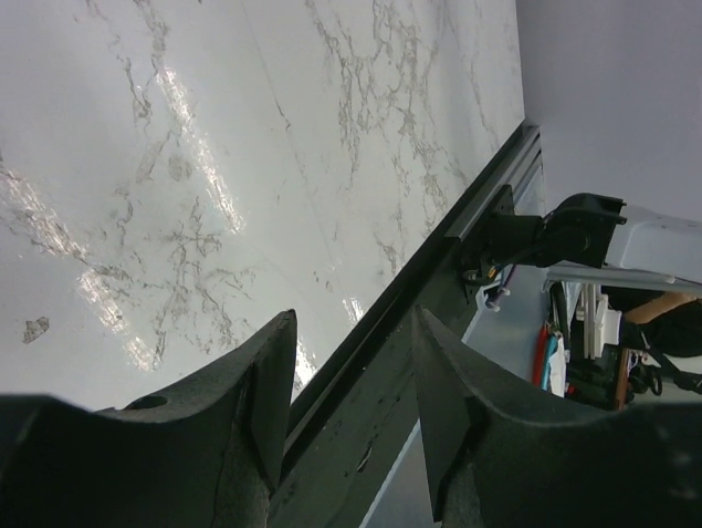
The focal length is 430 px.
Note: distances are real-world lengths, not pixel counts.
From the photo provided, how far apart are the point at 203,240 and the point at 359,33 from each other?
7.95 inches

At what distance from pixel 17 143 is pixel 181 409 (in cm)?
14.9

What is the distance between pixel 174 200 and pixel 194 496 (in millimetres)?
175

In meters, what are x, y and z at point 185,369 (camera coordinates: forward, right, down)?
(0.225, -0.086, 0.054)

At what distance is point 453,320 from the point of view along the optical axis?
1.620 feet

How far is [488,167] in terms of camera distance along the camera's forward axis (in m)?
0.575

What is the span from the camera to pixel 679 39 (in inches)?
22.84

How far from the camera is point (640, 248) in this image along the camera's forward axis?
0.438 m

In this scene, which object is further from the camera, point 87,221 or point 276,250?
point 276,250

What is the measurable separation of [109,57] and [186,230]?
0.082 metres

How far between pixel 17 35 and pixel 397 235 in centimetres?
28.8

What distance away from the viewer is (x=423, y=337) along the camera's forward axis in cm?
11.9

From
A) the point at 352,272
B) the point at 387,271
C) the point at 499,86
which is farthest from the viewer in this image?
the point at 499,86

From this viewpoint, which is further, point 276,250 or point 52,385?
point 276,250

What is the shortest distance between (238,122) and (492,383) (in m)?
0.207

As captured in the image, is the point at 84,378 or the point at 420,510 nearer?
the point at 84,378

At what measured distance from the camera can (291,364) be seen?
134 millimetres

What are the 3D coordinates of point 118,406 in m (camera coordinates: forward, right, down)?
(0.198, -0.106, 0.065)

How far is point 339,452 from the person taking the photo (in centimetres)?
33.5

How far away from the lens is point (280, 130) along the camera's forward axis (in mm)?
264

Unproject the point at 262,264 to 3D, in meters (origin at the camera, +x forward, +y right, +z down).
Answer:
(0.262, -0.053, 0.000)

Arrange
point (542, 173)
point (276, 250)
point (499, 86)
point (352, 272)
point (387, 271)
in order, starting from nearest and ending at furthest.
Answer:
point (276, 250) → point (352, 272) → point (387, 271) → point (499, 86) → point (542, 173)

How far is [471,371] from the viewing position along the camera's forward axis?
0.295ft
